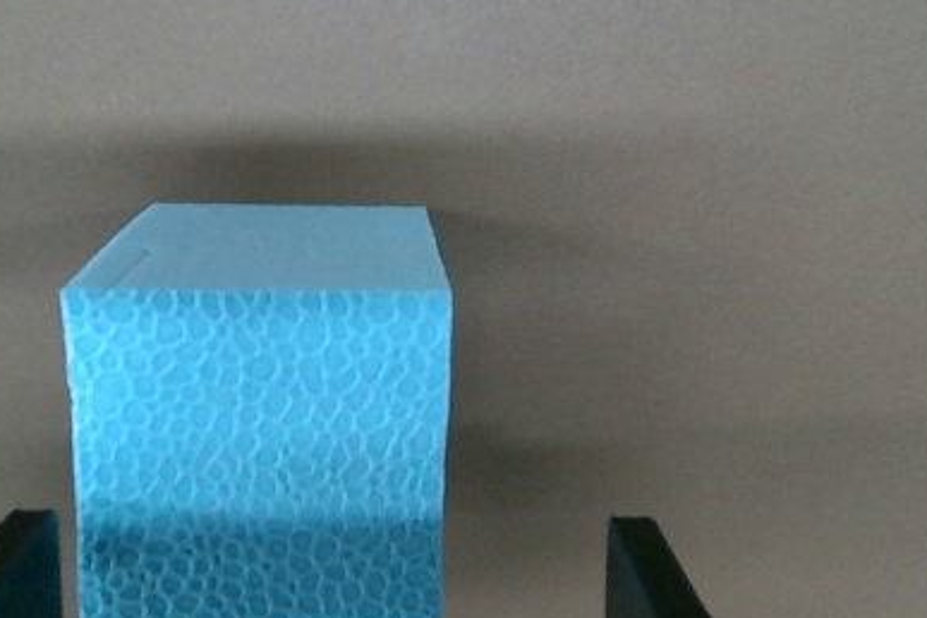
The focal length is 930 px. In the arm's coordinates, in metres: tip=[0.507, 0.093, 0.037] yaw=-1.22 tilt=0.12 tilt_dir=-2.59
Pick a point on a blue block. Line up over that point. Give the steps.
Blue block: pixel (262, 346)
Going straight down, the gripper lands at: (337, 533)
Error right in the picture ≈ -0.009 m
Error up in the picture ≈ 0.042 m
Picture right, in the arm's axes = (cos(yaw), sin(yaw)) = (cos(-1.22), sin(-1.22)) = (0.344, -0.939)
Picture up, in the arm's axes = (-sin(yaw), cos(yaw)) = (0.939, 0.344)
Move = error right · picture right + error up · picture up = -0.009 · (0.344, -0.939) + 0.042 · (0.939, 0.344) = (0.036, 0.023) m
New position = tip + move = (0.507, 0.093) + (0.036, 0.023) = (0.543, 0.116) m
Distance to move = √(0.036² + 0.023²) = 0.043 m
Lined up before moving (within 0.02 m)? 0.043 ≥ 0.02, so no
